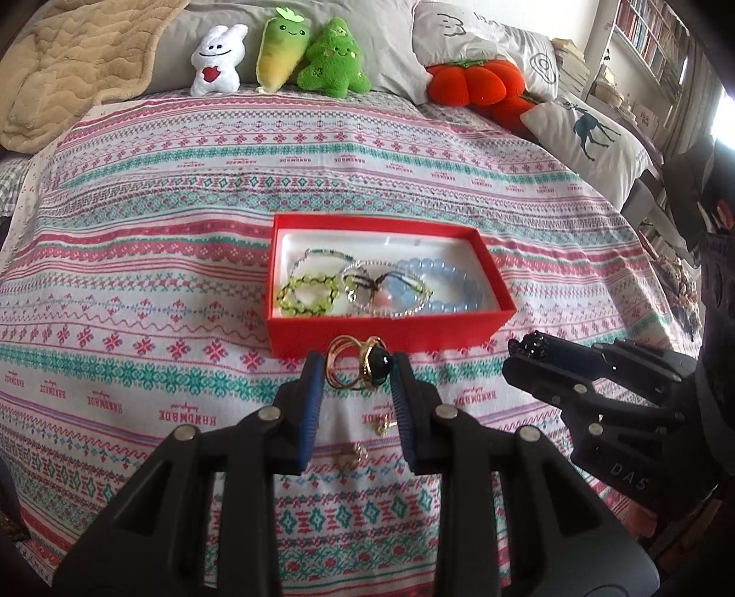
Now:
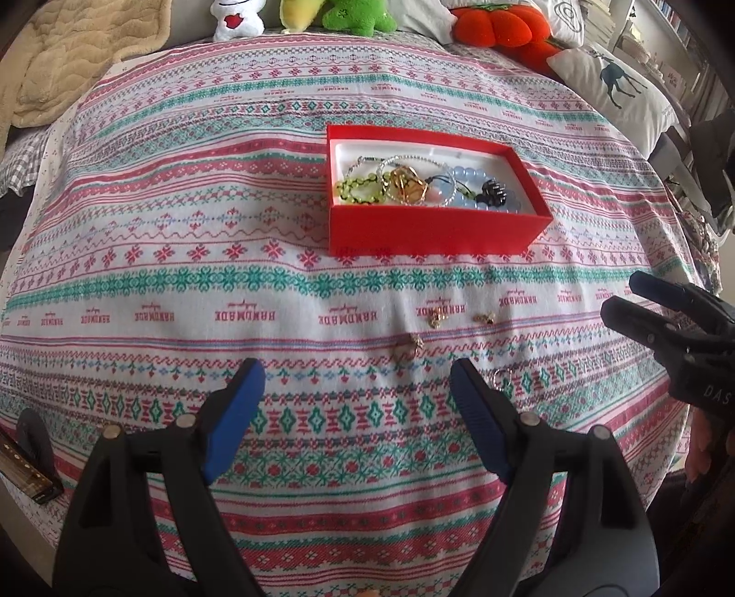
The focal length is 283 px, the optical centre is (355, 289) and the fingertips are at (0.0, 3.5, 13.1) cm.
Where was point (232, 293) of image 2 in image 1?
[174, 395]
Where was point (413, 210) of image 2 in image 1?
[357, 321]
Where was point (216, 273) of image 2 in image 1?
[159, 372]
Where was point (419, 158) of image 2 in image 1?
[373, 251]
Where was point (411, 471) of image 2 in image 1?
[355, 570]
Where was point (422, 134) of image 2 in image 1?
[378, 221]
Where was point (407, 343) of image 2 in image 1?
[350, 453]
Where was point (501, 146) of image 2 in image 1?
[465, 227]
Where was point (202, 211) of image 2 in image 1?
[149, 300]
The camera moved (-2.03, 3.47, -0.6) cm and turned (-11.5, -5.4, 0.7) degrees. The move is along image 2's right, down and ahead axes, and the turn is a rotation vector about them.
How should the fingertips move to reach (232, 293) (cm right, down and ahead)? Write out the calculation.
In image 1: (174, 395)
Lens distortion: too large to triangulate
Depth by eye: about 17.1 cm
Right of the camera: about -7.9 cm
Down from the camera: about 0.2 cm
Offset = (right, down, depth) - fingertips = (-7.9, 0.2, 17.1) - (0.0, 3.5, 13.1) = (-7.9, -3.3, 4.0) cm
Between the fingers? no
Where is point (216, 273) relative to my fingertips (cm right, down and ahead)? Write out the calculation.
In image 1: (159, 372)
Lens distortion: too large to triangulate
Depth by eye: about 17.2 cm
Right of the camera: about -9.2 cm
Down from the camera: about -1.1 cm
Offset = (right, down, depth) - fingertips = (-9.2, -1.1, 17.2) - (0.0, 3.5, 13.1) = (-9.2, -4.6, 4.1) cm
Between the fingers? no
